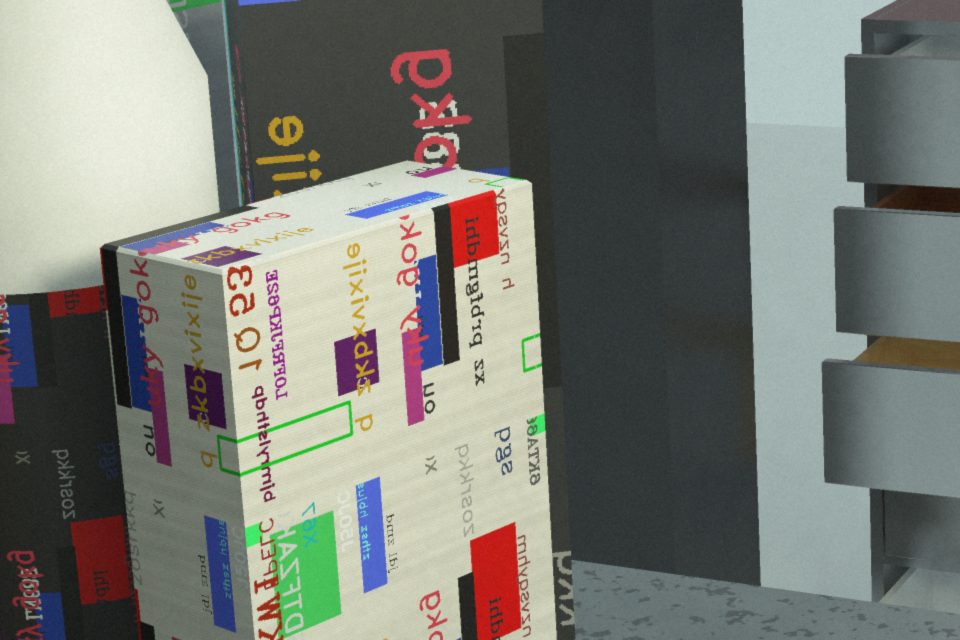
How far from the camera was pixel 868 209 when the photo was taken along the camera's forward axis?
2.474 meters

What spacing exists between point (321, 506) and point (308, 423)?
0.018 m

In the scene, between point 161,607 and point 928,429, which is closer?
point 161,607

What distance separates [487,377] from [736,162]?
72.31 inches

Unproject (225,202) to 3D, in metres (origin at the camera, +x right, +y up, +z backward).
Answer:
(-0.072, 0.033, -0.739)

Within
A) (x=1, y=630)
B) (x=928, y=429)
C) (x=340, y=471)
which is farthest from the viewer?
(x=928, y=429)

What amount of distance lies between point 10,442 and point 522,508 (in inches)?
4.43

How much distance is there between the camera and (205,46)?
725 millimetres

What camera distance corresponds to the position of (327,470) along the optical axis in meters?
0.536

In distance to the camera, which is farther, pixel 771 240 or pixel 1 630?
pixel 771 240

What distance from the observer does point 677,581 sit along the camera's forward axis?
77.6 cm

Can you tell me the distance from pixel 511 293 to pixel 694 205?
1.751 meters

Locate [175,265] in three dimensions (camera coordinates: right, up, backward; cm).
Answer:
(-6.0, 1.1, -51.8)

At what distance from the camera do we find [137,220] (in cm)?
55.8

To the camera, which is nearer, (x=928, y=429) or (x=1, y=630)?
(x=1, y=630)

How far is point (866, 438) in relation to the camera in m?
2.489

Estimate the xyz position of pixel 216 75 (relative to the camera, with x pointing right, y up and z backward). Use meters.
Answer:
(-0.073, 0.068, -0.730)

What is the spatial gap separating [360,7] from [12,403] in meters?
0.124

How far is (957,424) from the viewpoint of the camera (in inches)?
96.14

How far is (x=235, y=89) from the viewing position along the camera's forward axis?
0.659 meters

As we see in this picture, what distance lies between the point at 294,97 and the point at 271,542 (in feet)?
0.412

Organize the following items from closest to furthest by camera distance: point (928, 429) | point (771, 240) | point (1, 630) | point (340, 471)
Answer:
point (340, 471) → point (1, 630) → point (928, 429) → point (771, 240)

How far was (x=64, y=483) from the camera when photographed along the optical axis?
22.28 inches
